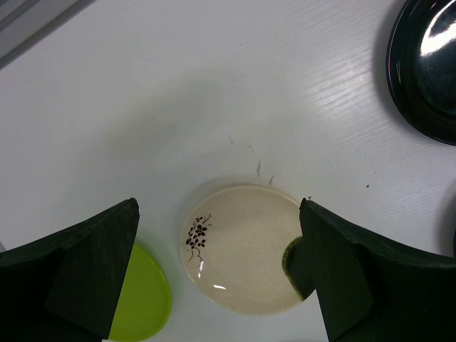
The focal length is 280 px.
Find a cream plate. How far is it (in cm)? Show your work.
Location: (239, 249)
Endpoints: (179, 251), (285, 248)
Size in pixels = sqrt((285 - 179)**2 + (251 - 248)**2) = 106 px
True size ~ 11.3 cm
Depth = focal length * true size / size in pixels = 280 * 11.3 / 106 = 29.8 cm
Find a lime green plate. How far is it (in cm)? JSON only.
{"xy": [142, 303], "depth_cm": 33.9}
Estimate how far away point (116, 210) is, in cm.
12.5
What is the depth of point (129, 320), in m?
0.349
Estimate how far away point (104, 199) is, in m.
0.318
